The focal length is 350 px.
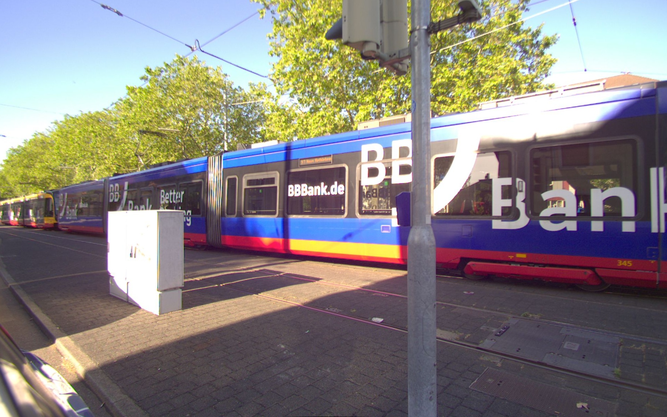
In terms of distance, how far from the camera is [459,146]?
6.85 m

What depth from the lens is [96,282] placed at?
22.8 ft

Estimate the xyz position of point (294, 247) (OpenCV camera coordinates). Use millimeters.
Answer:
(-915, 1040, 9235)

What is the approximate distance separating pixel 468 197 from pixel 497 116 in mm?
1523

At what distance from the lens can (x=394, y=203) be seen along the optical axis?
6.23ft

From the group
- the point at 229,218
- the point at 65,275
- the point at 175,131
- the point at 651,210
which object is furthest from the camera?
the point at 175,131

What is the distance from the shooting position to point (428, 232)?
7.07m

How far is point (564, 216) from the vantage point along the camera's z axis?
568cm

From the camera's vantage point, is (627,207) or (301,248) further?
(301,248)

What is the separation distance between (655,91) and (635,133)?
2.09ft

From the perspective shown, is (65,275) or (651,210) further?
(65,275)

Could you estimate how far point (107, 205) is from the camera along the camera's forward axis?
1875 cm

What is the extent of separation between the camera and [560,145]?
5.76 metres

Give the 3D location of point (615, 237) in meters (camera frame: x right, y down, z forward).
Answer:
(4.40, 0.45, 5.31)

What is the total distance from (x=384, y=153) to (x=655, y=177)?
533cm

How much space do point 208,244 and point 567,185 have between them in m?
10.1

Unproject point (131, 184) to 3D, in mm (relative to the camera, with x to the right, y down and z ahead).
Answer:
(-9366, -1048, 16485)

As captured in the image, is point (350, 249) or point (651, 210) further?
point (350, 249)

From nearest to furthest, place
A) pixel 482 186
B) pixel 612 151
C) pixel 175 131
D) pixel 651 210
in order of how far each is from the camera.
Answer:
pixel 651 210 < pixel 482 186 < pixel 612 151 < pixel 175 131

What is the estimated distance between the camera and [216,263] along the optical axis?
9.61m

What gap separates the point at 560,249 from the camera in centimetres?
574

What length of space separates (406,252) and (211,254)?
23.5ft

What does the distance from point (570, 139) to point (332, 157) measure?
484 cm
